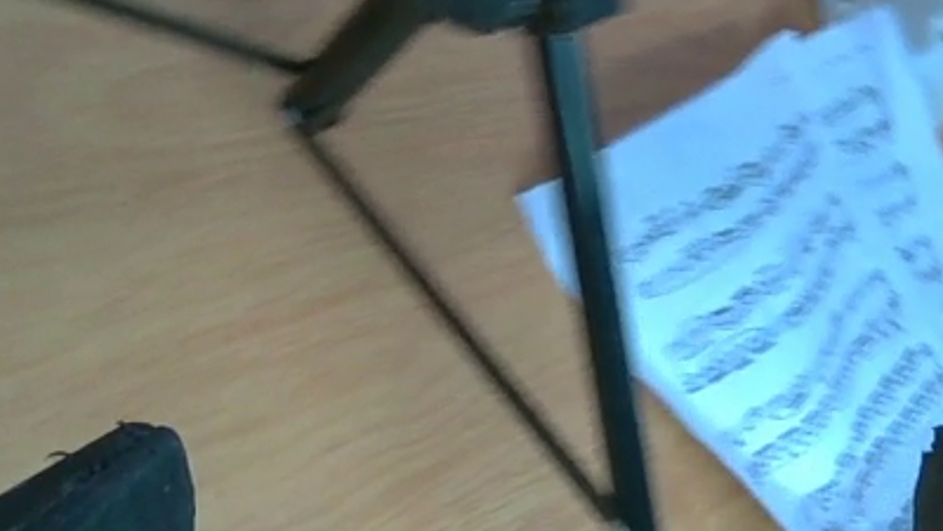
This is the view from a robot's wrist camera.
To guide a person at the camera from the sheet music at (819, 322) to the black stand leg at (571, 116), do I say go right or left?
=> left
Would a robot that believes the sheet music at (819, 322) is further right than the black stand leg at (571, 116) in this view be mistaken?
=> no
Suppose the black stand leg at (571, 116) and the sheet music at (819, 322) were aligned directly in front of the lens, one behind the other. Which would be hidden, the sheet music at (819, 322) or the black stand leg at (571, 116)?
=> the sheet music
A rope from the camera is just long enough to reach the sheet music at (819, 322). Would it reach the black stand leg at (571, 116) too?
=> yes
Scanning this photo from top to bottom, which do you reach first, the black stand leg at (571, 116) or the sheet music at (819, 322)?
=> the black stand leg
